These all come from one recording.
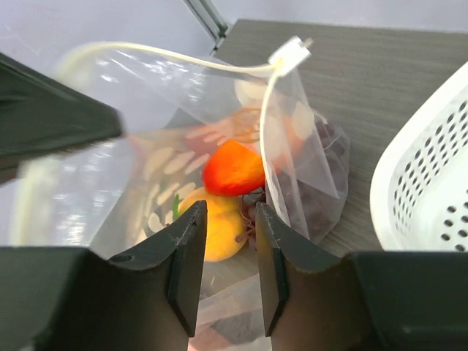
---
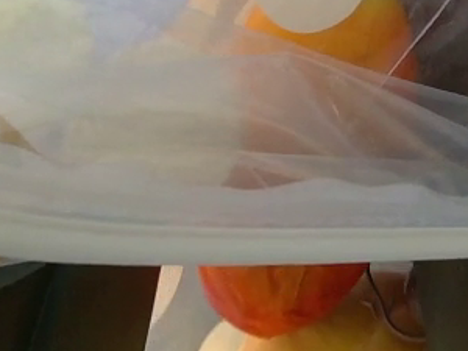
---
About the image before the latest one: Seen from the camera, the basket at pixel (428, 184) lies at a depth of 0.241m.
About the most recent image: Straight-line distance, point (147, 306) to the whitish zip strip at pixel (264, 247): 0.051m.
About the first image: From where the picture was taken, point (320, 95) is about 0.355m away.
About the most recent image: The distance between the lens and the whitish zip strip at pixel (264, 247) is 0.091m.
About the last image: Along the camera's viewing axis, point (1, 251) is 0.090m out.
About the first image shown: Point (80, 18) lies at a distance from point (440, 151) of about 0.478m.
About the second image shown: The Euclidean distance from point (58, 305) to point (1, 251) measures 0.012m.
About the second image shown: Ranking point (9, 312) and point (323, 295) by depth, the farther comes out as point (323, 295).
